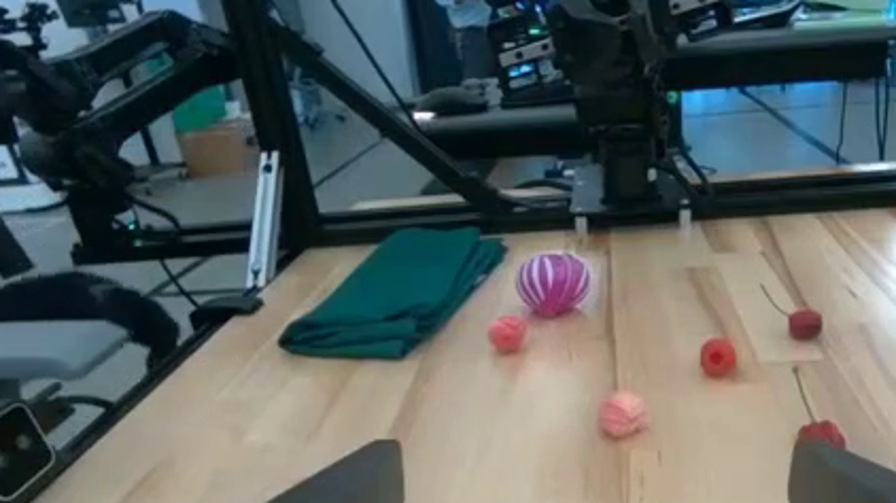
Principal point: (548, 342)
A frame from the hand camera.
Input: Starting at the gripper's fingertips, how far do you go along each camera axis (x right, y down, z forward) to get to the purple-striped ball? Answer in cm as x, y, z.
Output: (-0.1, -7.1, 41.0)
Input: Please determine the vector pointing from the gripper's fingertips to the red berry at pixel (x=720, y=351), with components in cm along the camera axes (x right, y down, z forward).
Output: (10.0, -1.4, 32.0)
